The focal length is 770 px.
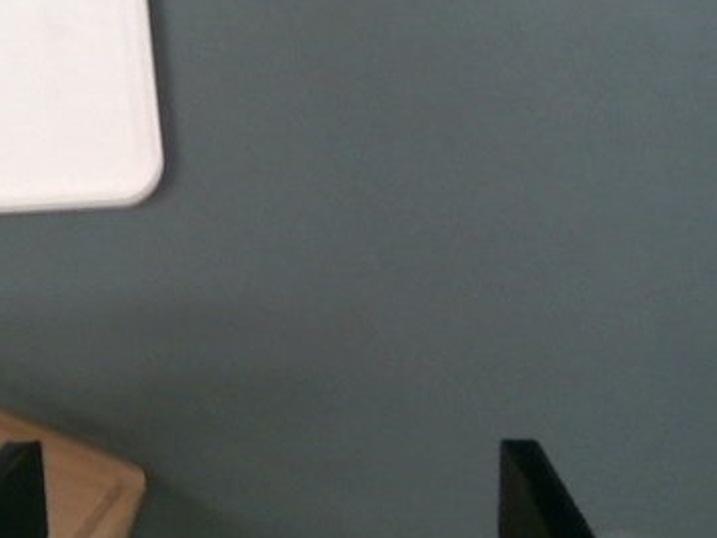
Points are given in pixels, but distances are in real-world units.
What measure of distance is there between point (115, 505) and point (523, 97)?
0.394 meters

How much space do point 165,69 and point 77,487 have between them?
0.295m

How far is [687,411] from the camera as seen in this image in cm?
56.6

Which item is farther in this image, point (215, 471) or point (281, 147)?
point (215, 471)

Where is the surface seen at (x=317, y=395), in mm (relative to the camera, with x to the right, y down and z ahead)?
(-31, 91, 575)

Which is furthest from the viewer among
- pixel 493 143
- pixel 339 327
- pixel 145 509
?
pixel 145 509

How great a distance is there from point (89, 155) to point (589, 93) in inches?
13.86

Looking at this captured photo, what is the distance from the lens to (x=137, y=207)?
0.549 meters

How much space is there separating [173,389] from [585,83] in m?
0.366

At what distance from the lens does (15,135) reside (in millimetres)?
540

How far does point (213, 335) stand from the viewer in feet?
1.864

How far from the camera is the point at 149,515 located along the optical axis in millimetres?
603

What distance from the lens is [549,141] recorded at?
0.527m

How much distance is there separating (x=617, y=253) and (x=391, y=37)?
0.215m

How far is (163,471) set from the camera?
0.594 m

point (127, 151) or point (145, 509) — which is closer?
point (127, 151)

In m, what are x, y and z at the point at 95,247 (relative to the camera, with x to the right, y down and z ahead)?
(-0.194, -0.016, 0.557)

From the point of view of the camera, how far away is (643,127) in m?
0.522

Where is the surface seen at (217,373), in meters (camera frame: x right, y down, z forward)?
(-0.105, 0.076, 0.575)

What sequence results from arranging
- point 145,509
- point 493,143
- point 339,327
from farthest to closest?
1. point 145,509
2. point 339,327
3. point 493,143

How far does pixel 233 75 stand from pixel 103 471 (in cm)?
30.1

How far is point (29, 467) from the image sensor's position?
0.137 metres

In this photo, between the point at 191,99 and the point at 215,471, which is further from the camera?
the point at 215,471
